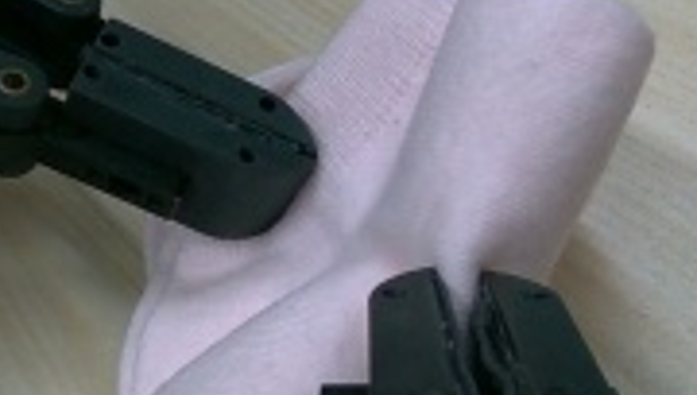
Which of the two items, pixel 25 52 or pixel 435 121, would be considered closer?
pixel 435 121

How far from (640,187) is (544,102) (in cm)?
7.1

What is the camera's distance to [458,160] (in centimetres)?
9.4

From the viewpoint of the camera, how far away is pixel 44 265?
0.601 feet

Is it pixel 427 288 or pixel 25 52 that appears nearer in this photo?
pixel 427 288

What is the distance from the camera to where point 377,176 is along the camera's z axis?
0.136 meters

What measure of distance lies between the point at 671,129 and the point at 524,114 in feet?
0.259

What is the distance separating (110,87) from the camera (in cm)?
13.4

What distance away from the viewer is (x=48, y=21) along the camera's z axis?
5.51 inches

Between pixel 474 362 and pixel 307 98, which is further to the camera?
pixel 307 98

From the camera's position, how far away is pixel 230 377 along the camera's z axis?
0.330ft

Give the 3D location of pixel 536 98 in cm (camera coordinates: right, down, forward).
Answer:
(2.0, -1.0, 9.0)

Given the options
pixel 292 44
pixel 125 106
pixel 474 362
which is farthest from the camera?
pixel 292 44

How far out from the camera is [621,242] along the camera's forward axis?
0.148 meters

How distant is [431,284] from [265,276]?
57 millimetres

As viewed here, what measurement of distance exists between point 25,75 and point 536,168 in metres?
0.080

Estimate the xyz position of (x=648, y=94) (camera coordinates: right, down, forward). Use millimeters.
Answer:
(58, -20, 163)

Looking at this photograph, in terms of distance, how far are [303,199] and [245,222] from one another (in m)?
0.011

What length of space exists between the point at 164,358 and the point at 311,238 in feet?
0.110

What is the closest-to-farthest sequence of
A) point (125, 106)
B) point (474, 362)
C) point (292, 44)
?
point (474, 362), point (125, 106), point (292, 44)

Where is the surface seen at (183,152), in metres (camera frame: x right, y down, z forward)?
(-0.026, -0.007, 0.137)

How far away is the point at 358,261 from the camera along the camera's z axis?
0.110 meters

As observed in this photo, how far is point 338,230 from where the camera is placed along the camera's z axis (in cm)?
13.7
